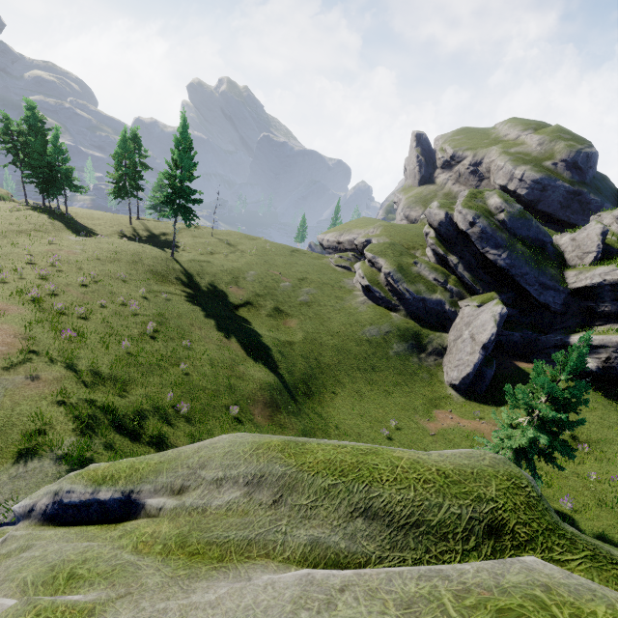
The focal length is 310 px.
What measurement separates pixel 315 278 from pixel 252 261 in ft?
30.9

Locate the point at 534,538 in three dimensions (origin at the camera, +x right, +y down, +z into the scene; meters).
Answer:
(1.48, 1.50, 2.03)

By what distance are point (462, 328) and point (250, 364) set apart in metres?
22.4

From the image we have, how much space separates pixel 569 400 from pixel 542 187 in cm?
4646

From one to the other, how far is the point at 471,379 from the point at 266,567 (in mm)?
31233

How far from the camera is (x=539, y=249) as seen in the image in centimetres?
3288

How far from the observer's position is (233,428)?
17688 millimetres

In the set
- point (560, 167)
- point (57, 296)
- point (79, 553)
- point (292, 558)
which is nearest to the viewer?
point (292, 558)

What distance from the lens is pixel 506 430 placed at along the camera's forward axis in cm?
1662

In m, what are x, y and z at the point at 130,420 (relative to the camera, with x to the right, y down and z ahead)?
(-7.86, 4.92, 13.63)

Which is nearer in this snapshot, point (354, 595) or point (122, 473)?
point (354, 595)

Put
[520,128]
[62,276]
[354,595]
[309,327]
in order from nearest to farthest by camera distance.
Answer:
[354,595], [62,276], [309,327], [520,128]

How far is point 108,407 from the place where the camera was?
1327cm

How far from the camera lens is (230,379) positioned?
21641 mm

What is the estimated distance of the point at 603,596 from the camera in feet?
4.09

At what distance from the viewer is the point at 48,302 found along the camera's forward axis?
2078 cm

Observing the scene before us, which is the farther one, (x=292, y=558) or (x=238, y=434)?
(x=238, y=434)

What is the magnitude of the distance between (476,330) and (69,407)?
31.2 meters

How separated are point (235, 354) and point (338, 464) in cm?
2327

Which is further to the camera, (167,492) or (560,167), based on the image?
(560,167)

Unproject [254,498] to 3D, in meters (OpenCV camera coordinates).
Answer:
(-0.49, 1.69, 2.76)

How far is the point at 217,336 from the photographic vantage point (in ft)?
86.5

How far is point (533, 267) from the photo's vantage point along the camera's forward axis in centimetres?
3145
